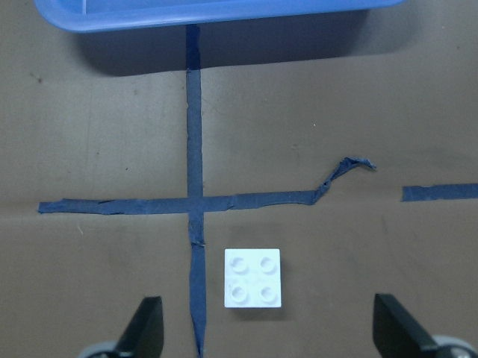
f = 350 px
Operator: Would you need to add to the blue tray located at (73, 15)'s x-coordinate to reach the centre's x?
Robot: yes
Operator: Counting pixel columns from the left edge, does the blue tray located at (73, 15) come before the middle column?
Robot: yes
